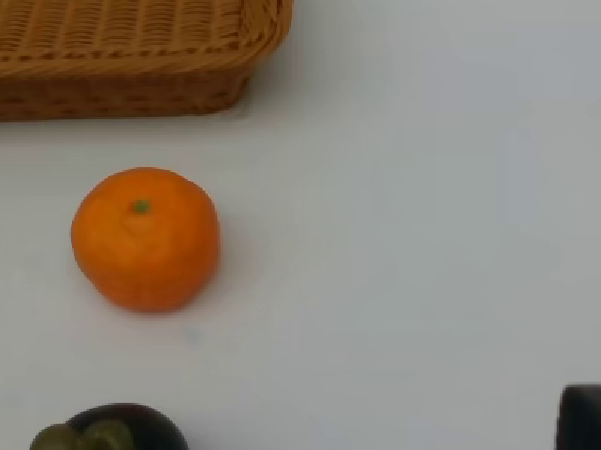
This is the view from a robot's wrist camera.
Prompt: For this image, determine the depth of the tan basket located at (41, 6).
Response: The depth is 63.8cm.

Prompt: Distance from the point at (302, 360) to the tan basket located at (41, 6)?
Response: Somewhere around 35.3cm.

Prompt: Estimate depth: the point at (421, 202).
Response: It's 49.9cm away.

Prompt: Relative to the camera, is the point at (302, 360) nearer than the point at (460, 5)?
Response: yes

Prompt: What is the Euclidean distance between the point at (460, 5) and the point at (139, 312)?
Response: Somewhere around 31.0cm.

Prompt: Taking depth into account, what's the distance between the point at (246, 259) and the point at (421, 202)?
Response: Around 10.1cm, point to point.

Prompt: Quick sanity check: the point at (595, 214) more than 68cm out from the camera?
Response: no

Prompt: Report the depth value at the point at (139, 312).
Response: I'd estimate 45.7cm.

